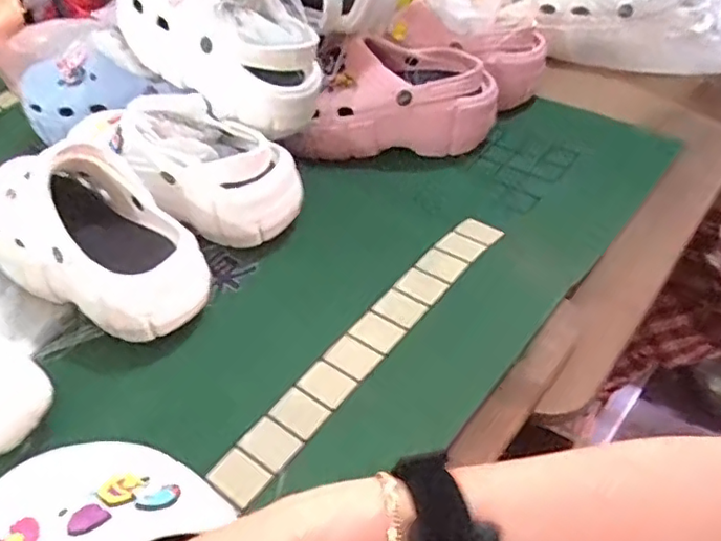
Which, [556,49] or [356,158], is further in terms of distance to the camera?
[556,49]

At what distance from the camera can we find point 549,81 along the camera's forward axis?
29.25 inches

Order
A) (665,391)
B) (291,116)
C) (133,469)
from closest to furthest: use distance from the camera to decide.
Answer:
(133,469), (291,116), (665,391)

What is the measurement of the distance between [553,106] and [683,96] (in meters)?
0.151

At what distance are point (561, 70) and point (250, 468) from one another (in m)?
0.577

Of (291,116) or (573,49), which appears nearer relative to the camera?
(291,116)

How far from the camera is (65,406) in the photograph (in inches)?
19.45

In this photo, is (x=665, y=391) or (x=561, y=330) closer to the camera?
(x=561, y=330)

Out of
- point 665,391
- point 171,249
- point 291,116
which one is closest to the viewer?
point 171,249

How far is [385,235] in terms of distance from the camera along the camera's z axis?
2.048ft

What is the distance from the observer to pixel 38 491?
1.185 feet

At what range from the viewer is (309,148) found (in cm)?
70.2

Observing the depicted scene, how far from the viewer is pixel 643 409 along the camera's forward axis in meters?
1.217

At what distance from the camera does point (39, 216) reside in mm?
512

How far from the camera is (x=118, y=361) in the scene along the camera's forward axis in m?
0.520

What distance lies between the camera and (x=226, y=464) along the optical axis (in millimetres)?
443

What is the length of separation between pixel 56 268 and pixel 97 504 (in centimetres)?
23.8

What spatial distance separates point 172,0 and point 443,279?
0.365 m

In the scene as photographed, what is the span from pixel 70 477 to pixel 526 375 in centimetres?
32.0

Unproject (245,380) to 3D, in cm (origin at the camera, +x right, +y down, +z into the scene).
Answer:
(-9.9, 9.5, 54.7)

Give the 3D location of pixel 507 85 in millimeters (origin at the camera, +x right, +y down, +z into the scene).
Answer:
(168, -211, 722)

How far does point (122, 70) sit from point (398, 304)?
1.296ft

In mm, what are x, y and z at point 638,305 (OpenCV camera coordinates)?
(237, 30, 538)
